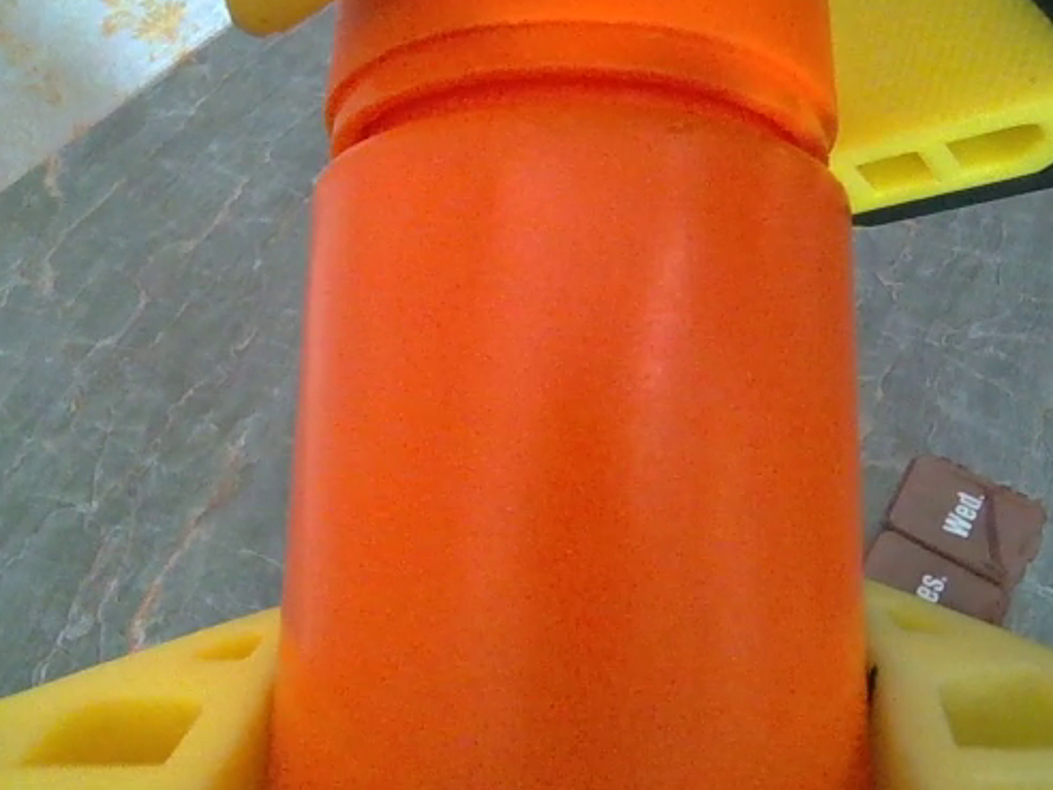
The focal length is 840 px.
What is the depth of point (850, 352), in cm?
7.3
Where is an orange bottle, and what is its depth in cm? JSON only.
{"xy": [570, 598], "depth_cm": 5.8}
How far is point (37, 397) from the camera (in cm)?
36.2
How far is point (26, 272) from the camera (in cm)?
40.8
